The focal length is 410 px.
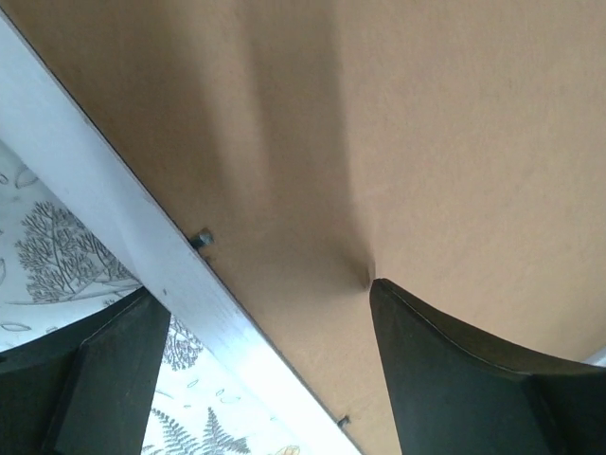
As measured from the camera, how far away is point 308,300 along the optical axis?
0.505 ft

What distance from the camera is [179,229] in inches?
4.79

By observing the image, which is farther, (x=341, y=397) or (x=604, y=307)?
(x=604, y=307)

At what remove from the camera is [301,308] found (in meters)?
0.155

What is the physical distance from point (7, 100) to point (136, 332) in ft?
0.212

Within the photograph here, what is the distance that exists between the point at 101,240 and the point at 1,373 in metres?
0.059

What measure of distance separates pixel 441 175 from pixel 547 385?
103mm

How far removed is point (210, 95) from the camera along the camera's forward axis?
0.352 feet

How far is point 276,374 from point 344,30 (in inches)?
5.02

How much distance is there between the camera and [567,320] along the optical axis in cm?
23.1

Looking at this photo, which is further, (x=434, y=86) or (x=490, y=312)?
(x=490, y=312)

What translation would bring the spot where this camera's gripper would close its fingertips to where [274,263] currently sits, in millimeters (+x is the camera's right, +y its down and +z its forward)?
(1, -8, -9)

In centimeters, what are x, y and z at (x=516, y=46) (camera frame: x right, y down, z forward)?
(6.8, -5.8, 13.5)

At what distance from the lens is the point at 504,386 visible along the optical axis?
0.212 ft

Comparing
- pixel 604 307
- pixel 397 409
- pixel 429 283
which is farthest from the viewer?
pixel 604 307

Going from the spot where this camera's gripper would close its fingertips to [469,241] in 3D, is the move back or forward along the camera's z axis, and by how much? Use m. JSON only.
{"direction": "forward", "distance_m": 0.022}

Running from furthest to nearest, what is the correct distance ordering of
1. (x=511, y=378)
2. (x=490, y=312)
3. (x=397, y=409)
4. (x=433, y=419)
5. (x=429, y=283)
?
(x=490, y=312)
(x=429, y=283)
(x=397, y=409)
(x=433, y=419)
(x=511, y=378)

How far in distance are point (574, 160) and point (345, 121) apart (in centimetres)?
10.8

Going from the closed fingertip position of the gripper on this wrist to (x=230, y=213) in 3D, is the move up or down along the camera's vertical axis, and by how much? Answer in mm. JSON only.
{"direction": "up", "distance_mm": 25}

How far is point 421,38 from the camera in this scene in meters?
0.121

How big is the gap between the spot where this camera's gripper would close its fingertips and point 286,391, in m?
0.056

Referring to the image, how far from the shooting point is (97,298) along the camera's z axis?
0.140 meters

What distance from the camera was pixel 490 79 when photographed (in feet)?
0.449

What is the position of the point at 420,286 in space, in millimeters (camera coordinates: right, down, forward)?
(49, 25, 173)

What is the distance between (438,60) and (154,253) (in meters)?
0.104

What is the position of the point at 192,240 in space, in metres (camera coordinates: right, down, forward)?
(-0.034, 0.004, 0.125)

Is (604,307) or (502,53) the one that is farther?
(604,307)
